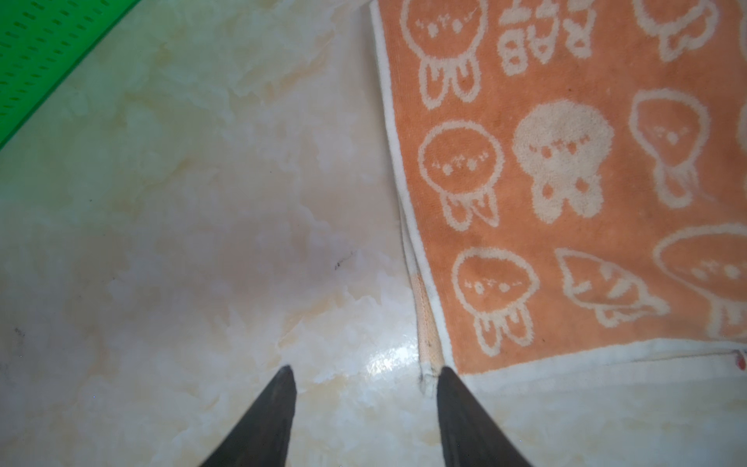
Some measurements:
Measured in the wrist cam image, the towel at pixel [566, 112]'s vertical distance from the end effector's aim line is 78 millimetres up.
Moving straight along its axis, the tool tip reaches the level of the towel at pixel [566, 112] after 100 millimetres.
The green perforated plastic basket at pixel [58, 43] is located 274 millimetres from the end effector's fingertips.
Measured against the claw, the towel at pixel [566, 112] lies right.
